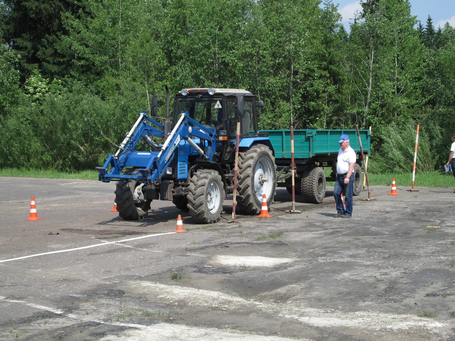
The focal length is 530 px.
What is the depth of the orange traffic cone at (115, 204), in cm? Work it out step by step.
Endpoints: (115, 197), (110, 211)
Real size ≈ 39.2 cm
Size in the image = √((115 − 110)² + (211 − 197)²) = 15 px
Depth = focal length × real size / size in the image = 530 × 39.2 / 15 = 1385.1 cm
